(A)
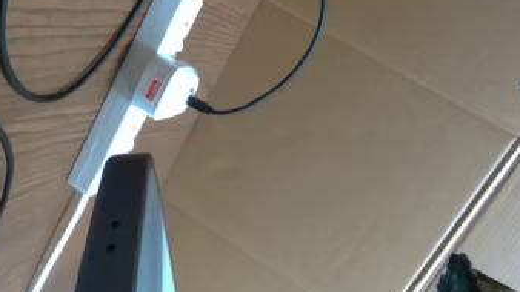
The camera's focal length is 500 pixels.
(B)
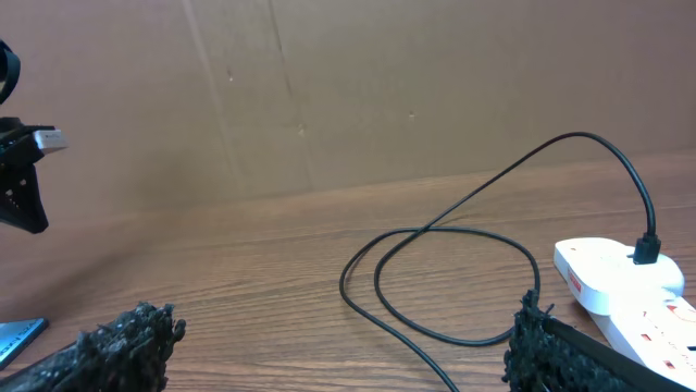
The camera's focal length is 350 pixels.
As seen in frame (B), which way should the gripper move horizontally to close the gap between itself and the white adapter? Right.
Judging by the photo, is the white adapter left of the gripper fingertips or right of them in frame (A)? Left.
